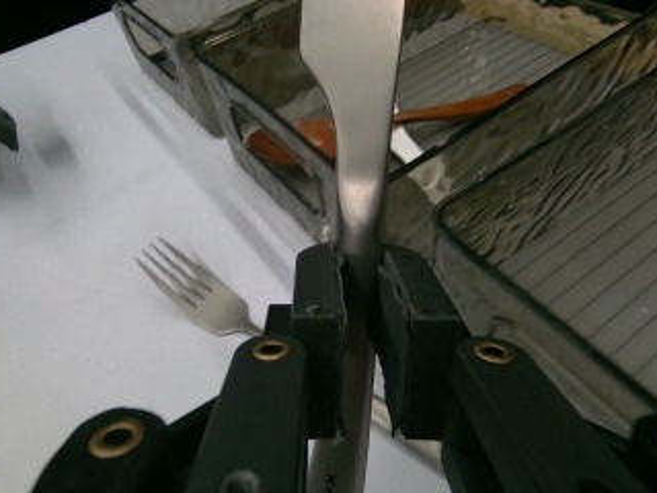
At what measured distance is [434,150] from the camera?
170 mm

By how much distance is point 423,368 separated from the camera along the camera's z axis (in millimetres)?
74

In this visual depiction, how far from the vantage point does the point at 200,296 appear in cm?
23.0

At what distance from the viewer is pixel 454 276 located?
15.1cm

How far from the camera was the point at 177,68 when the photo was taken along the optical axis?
0.952ft

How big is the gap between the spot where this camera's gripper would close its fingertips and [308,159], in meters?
0.087

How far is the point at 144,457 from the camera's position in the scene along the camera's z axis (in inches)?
2.03

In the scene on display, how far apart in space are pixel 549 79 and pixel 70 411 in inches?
10.09

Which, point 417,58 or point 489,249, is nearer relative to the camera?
point 489,249

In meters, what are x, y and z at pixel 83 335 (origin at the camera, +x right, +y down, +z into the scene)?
(-0.127, 0.046, 0.226)

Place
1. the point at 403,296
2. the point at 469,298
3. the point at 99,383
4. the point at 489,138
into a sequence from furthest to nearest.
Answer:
the point at 99,383
the point at 489,138
the point at 469,298
the point at 403,296

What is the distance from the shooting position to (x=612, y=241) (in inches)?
8.78

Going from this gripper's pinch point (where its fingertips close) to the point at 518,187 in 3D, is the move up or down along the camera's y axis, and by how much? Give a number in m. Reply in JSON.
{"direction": "up", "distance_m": 0.029}

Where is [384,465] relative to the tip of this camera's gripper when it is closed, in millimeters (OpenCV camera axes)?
(17, 77, 58)

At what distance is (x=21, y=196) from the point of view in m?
0.306

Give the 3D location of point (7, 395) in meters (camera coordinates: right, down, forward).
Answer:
(-0.157, 0.073, 0.210)

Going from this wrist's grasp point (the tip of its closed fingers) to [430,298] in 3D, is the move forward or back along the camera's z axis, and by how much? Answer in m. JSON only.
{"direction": "back", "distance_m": 0.034}

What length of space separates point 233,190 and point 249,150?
34mm

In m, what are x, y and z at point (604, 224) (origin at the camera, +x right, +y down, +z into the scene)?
(0.139, -0.011, 0.229)

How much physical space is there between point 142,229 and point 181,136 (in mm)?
89

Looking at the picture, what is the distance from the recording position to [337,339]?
73mm

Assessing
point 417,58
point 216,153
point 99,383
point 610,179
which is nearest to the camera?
point 99,383

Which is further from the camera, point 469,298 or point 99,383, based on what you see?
point 99,383

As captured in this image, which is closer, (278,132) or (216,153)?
(278,132)

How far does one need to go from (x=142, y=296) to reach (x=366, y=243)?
0.590ft

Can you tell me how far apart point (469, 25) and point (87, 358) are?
0.367 m

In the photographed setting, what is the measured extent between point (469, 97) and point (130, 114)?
10.25 inches
